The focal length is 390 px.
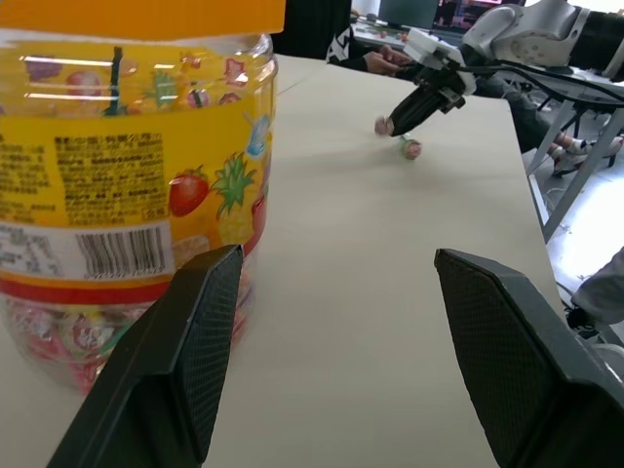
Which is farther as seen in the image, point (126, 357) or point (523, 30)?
point (523, 30)

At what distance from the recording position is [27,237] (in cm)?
11.5

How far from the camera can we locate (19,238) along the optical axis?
0.379 ft

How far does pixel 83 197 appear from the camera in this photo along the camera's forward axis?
4.33 inches

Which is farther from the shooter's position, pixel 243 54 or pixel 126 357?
pixel 243 54

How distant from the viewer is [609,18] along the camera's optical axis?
356 millimetres

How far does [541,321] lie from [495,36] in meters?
0.443

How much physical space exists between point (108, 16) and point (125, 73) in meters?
0.014

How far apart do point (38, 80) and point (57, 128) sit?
1.2 centimetres

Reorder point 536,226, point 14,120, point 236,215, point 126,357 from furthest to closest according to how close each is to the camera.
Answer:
point 536,226, point 236,215, point 14,120, point 126,357

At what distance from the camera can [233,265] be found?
0.099 metres

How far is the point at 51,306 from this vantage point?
0.452 ft

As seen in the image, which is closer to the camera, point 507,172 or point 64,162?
point 64,162

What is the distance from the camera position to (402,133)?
0.481m

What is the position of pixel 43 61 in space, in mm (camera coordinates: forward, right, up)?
(93, -65, 42)

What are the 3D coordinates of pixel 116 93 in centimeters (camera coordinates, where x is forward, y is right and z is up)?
(10.1, -5.1, 3.8)

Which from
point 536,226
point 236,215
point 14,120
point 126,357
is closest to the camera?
point 126,357

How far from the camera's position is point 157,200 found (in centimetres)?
12.1

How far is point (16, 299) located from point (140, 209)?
0.064m

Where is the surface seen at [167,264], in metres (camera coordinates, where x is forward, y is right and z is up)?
(0.138, -0.051, -0.010)

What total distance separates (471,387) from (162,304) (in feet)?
0.215

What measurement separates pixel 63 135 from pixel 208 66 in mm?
45

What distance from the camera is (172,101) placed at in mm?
111
